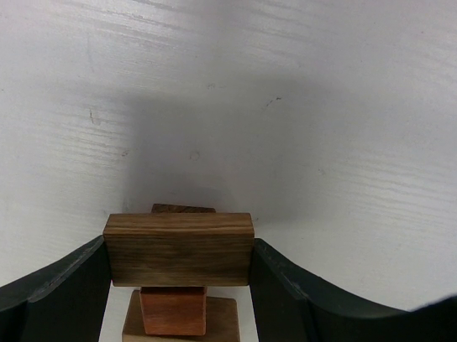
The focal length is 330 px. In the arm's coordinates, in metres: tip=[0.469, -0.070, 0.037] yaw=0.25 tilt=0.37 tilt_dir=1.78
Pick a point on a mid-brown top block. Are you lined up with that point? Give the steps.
Mid-brown top block: pixel (197, 249)
Where the gripper would land: (181, 243)
Offset right in the image ~ 0.008 m
Offset up in the image ~ 0.009 m
Image right, in the arm's axes = (cos(yaw), sin(yaw)) = (cos(0.25), sin(0.25)) = (0.969, 0.247)
Image up, in the arm's axes = (-sin(yaw), cos(yaw)) = (-0.247, 0.969)
Move = offset right * image right + offset up * image up = 0.008 * (0.969, 0.247) + 0.009 * (-0.247, 0.969) = (0.006, 0.011) m
Target = tip + move = (0.469, -0.070) + (0.006, 0.011) = (0.475, -0.059) m
Distance to move = sqrt(0.006**2 + 0.011**2) = 0.013 m
Lined up (within 0.02 m)? 0.013 < 0.02, so yes
